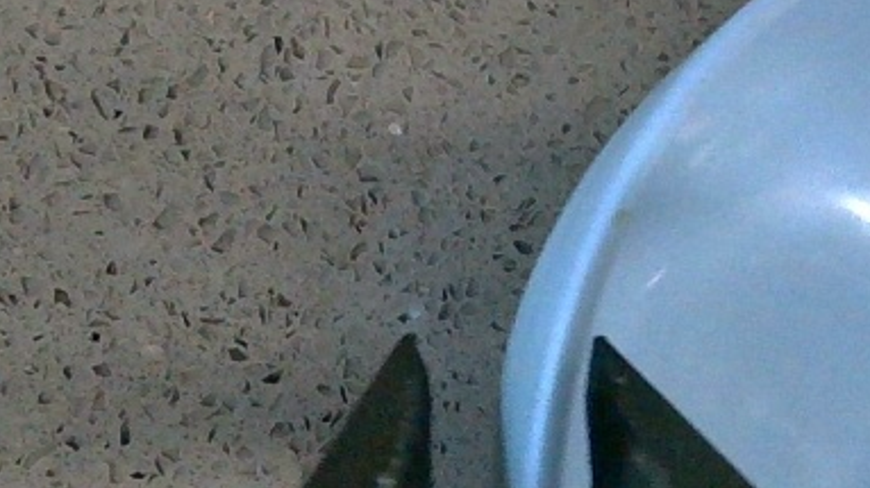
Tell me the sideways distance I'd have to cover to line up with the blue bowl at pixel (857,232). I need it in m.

Right 0.06 metres

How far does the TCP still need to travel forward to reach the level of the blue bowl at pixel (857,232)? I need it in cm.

~4 centimetres

